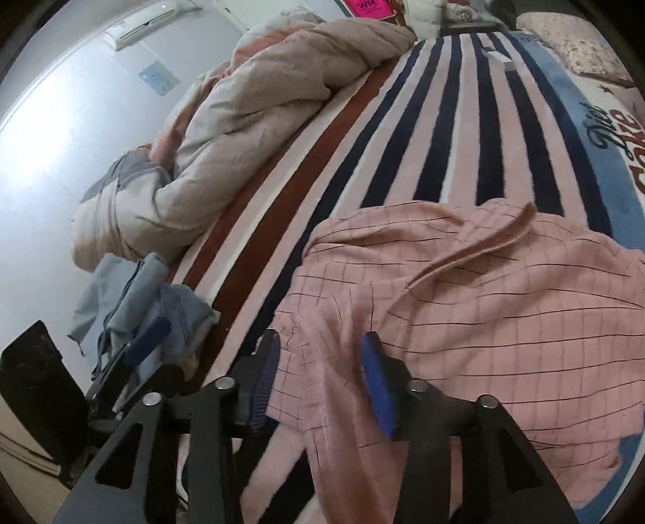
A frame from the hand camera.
* **point <408, 357> observed depth:** 0.15 m.
* **estimated depth of point <247, 152>:** 0.48 m.
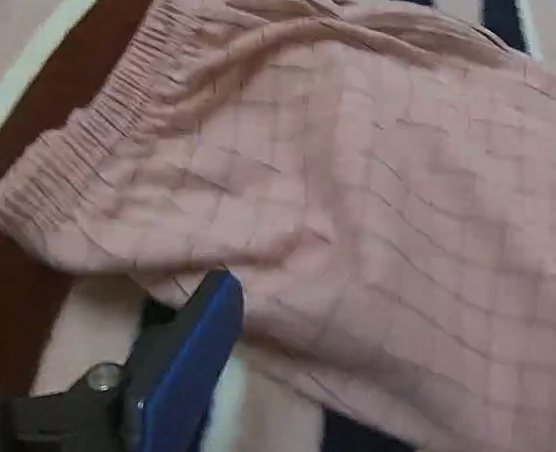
* **point <290, 366> observed depth:** 0.17 m.
* **estimated depth of point <73, 50>:** 0.25 m.
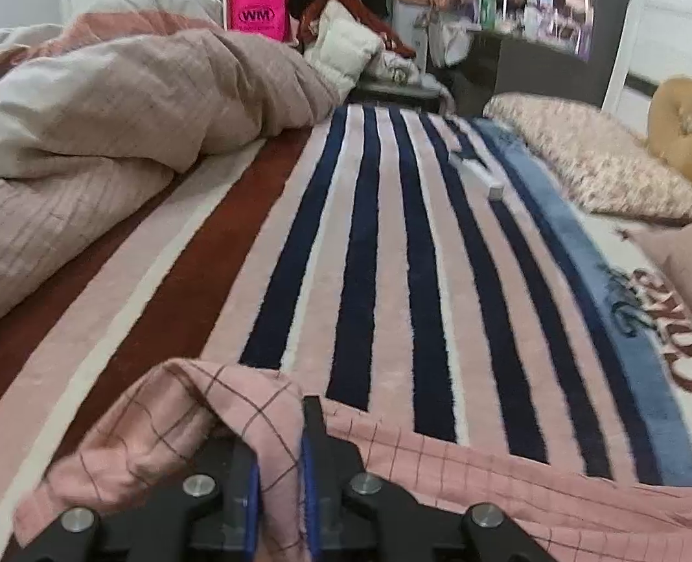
* **point <157, 142> observed depth:** 0.44 m.
* **estimated depth of point <93, 323>:** 0.30 m.
